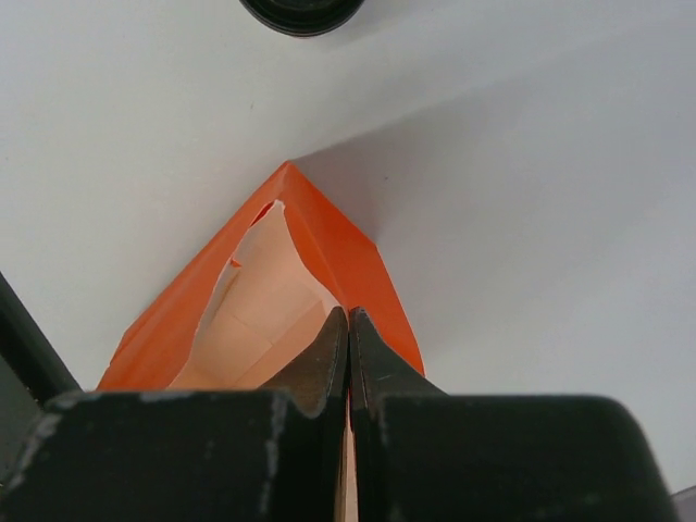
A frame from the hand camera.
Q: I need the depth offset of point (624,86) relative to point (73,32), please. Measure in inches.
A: ~2.0 in
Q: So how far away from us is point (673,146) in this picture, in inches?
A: ~15.3 in
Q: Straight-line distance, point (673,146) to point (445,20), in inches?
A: ~9.6 in
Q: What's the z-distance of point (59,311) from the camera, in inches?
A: ~14.9 in
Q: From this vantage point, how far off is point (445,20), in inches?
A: ~13.4 in
